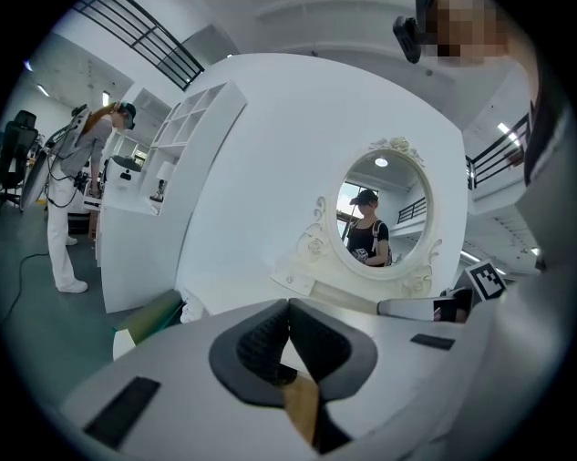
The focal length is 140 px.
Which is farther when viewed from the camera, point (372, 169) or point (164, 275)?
point (164, 275)

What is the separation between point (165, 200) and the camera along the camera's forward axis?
2.339 ft

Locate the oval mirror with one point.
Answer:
[385, 211]

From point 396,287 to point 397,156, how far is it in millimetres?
618

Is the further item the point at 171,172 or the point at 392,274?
the point at 171,172

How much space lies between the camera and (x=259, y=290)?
1.392ft

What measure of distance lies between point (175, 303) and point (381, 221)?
1.444 metres

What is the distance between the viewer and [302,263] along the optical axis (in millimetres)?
610

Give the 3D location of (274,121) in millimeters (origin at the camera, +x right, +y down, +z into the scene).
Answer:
(-92, -734, 778)

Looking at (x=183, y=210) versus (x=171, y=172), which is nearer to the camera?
(x=183, y=210)

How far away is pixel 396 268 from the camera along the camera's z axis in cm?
49.2

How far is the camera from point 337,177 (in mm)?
600

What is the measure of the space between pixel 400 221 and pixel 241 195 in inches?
33.72

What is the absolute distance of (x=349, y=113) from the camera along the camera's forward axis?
61.5 centimetres

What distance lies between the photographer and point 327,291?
547mm

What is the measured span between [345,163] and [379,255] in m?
0.455

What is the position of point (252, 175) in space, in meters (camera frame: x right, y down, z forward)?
(-0.213, -0.330, 0.774)

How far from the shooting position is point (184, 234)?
925mm
